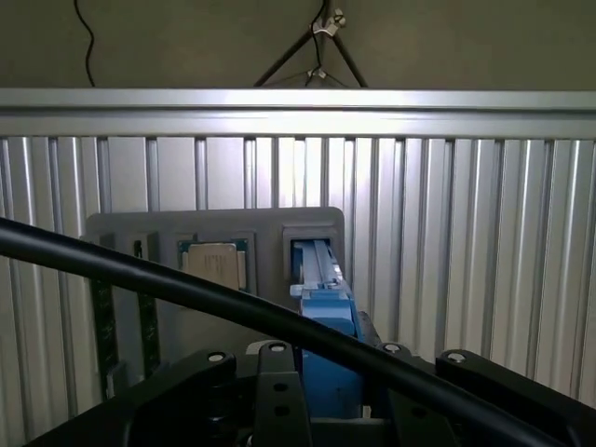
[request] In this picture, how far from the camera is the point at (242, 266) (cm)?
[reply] 27.9
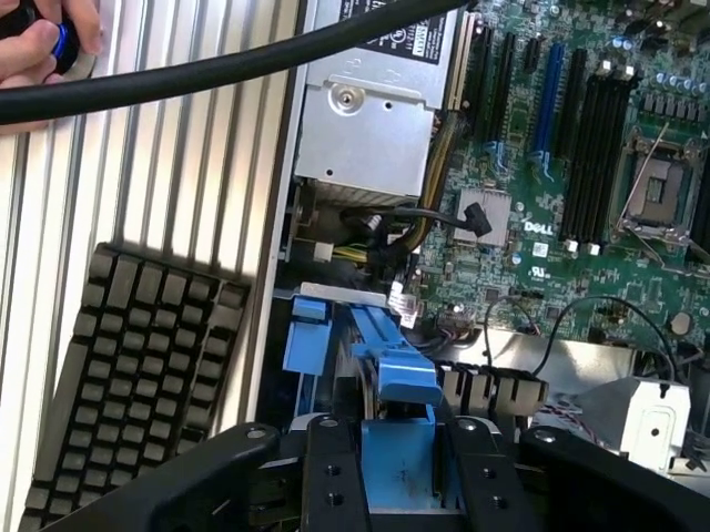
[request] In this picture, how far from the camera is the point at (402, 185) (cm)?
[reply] 21.3
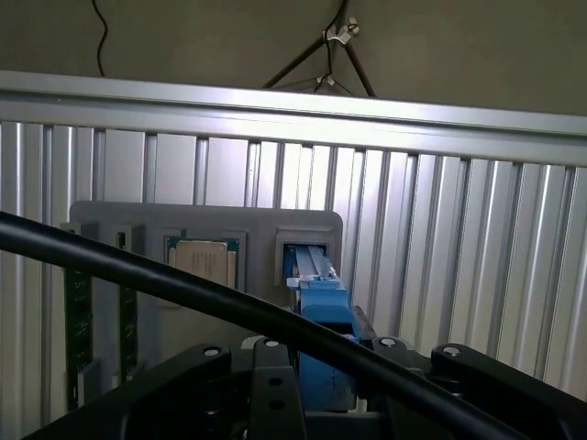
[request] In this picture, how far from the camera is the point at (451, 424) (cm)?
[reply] 7.5
